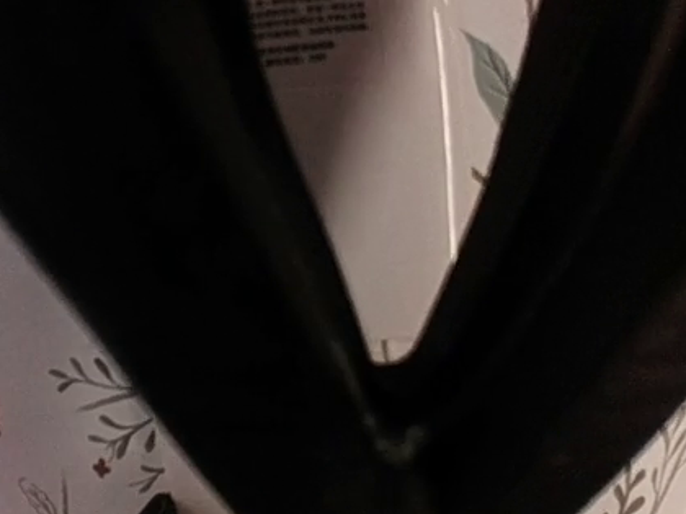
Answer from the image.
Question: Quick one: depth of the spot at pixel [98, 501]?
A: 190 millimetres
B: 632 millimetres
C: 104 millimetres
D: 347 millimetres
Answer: C: 104 millimetres

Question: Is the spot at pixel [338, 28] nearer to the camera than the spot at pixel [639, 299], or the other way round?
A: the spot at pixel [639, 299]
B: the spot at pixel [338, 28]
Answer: A: the spot at pixel [639, 299]

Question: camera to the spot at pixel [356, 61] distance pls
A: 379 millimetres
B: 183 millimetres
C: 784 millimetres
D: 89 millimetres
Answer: D: 89 millimetres

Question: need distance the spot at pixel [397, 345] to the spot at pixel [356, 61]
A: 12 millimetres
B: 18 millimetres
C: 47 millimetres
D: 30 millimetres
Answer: C: 47 millimetres

